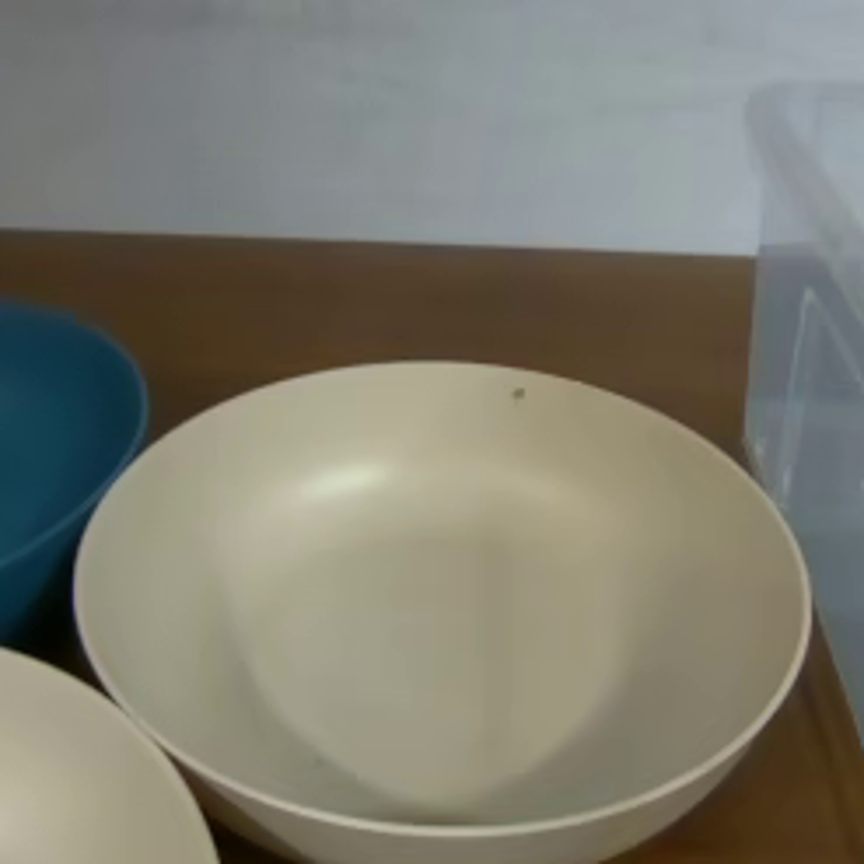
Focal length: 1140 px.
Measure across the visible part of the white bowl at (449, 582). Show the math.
Real size ~ 18.4 cm
Edges: (82, 626), (809, 626)
Apparent size = 809 - 82 = 727 px
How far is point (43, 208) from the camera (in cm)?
63.3
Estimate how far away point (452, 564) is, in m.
0.383
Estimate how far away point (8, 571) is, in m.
0.314
